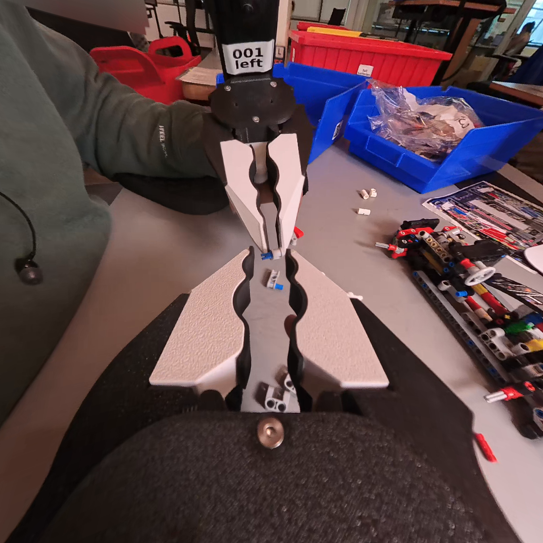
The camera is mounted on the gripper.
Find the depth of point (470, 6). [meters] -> approximately 1.993 meters
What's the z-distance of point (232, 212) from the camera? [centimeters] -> approximately 31.3 centimeters
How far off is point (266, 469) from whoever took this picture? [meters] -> approximately 0.044 meters
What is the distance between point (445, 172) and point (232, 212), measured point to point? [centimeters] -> approximately 34.1 centimeters
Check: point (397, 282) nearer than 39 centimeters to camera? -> yes
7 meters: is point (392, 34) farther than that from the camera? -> no
